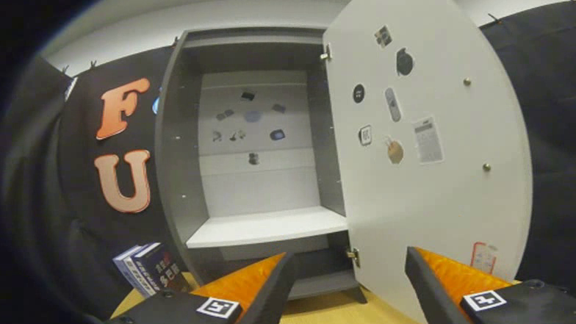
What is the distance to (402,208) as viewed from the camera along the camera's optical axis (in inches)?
12.17

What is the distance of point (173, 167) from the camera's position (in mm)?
513

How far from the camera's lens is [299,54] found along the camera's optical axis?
0.66 m

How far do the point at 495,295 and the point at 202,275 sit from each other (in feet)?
1.86

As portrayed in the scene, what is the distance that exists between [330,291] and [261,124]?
1.924 feet

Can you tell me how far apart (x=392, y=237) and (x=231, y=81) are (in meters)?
0.71

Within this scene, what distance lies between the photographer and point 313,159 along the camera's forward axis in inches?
30.64

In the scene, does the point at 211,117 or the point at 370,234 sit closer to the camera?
the point at 370,234

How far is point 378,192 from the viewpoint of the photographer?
0.37m

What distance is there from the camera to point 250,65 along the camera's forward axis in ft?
2.37

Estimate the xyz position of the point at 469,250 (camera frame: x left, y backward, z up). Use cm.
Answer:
(-18.8, -18.7, -11.0)

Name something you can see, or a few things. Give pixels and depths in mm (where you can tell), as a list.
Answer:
- white shelf [267,228]
- grey cabinet [179,142]: 565 mm

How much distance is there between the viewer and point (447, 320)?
5.6 cm

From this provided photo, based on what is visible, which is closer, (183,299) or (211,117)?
(183,299)

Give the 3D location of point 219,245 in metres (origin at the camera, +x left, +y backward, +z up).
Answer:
(0.157, -0.479, -0.198)

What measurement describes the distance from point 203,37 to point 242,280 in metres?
0.67

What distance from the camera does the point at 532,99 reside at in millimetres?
536
